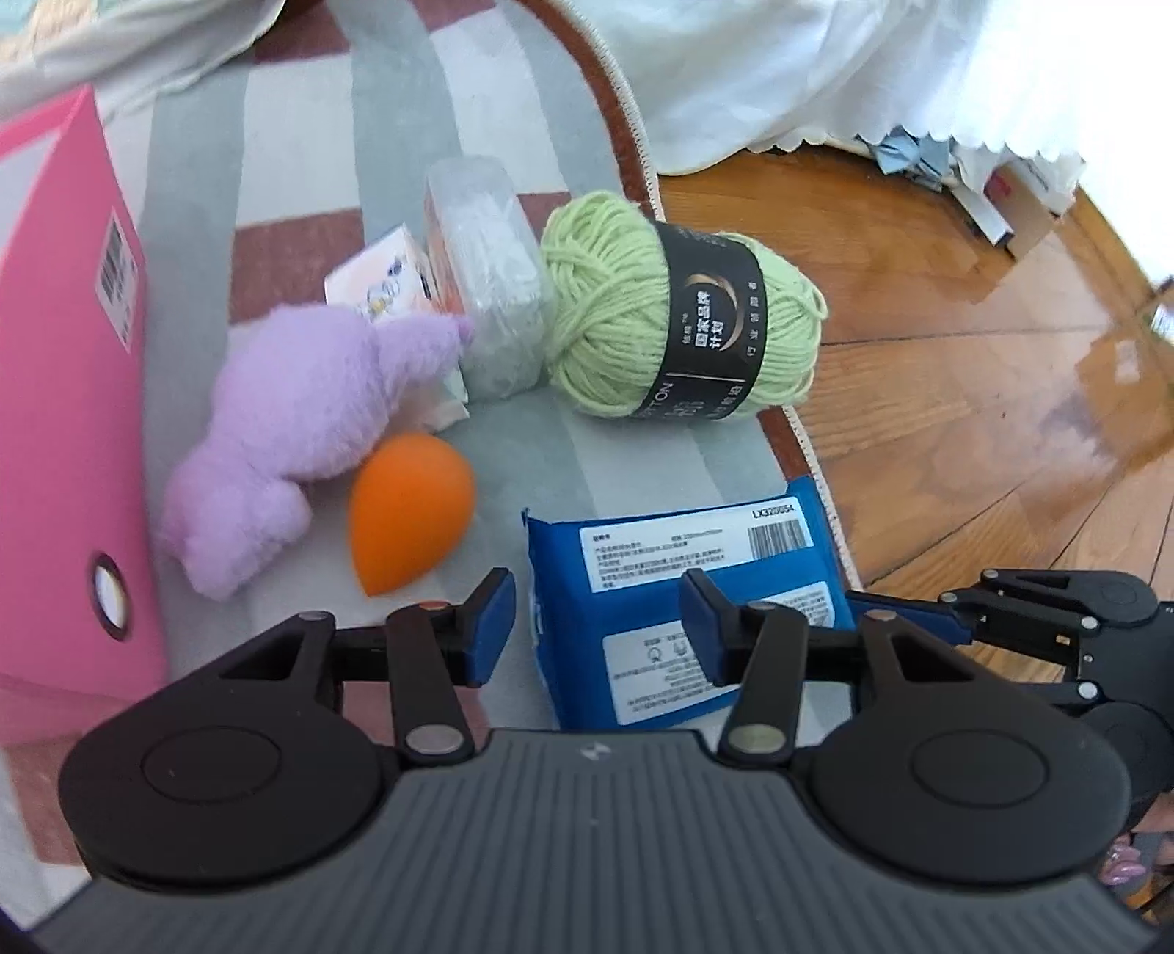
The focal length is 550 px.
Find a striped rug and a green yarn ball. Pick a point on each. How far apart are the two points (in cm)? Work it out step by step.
Striped rug: at (294, 147), depth ~ 24.6 cm
Green yarn ball: at (661, 309), depth ~ 17.4 cm
Offset in the image plane ~ 23.3 cm
Depth offset = 24.6 - 17.4 = 7.2 cm
Straight-line distance = sqrt(offset in the image plane**2 + depth offset**2) = sqrt(23.3**2 + 7.2**2) = 24.4 cm
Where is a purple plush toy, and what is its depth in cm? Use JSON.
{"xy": [294, 426], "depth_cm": 14.0}
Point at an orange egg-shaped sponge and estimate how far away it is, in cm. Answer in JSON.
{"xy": [412, 507], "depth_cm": 15.7}
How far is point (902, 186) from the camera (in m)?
0.508
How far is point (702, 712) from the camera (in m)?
0.164
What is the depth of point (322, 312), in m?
0.158
